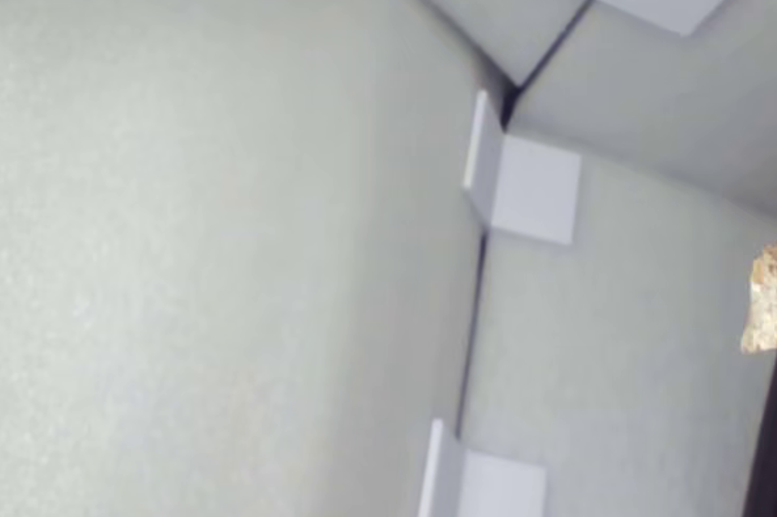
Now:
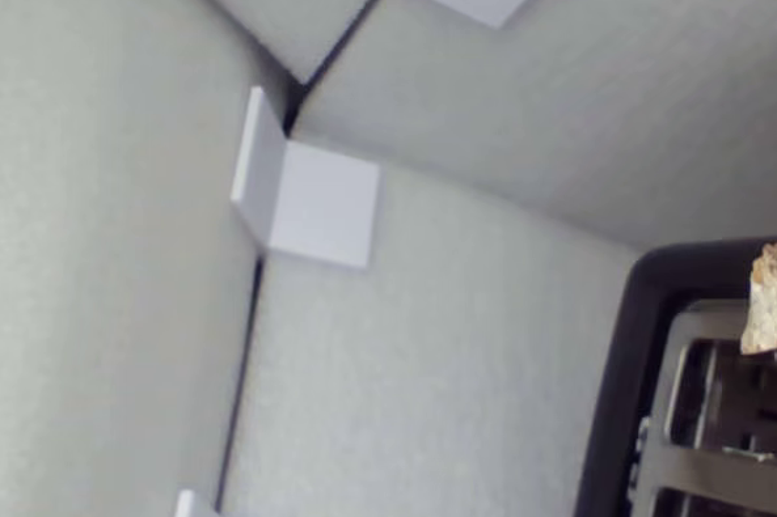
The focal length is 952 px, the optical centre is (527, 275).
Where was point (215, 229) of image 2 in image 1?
[451, 213]
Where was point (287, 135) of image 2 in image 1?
[504, 130]
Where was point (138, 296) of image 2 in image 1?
[399, 268]
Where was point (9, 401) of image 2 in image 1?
[321, 345]
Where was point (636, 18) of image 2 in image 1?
out of view
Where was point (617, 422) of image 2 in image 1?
out of view
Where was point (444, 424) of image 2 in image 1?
[636, 382]
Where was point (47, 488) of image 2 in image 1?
[345, 411]
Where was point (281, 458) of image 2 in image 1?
[501, 403]
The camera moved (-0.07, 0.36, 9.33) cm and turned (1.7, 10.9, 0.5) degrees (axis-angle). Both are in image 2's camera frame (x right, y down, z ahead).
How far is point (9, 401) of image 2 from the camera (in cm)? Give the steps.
Same point in image 1: (321, 345)
Lens distortion: too large to triangulate
Depth by eye ≈ 36.3 cm
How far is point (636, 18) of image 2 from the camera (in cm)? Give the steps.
Same point in image 1: out of view, so can't triangulate
Depth by eye ≈ 54.2 cm
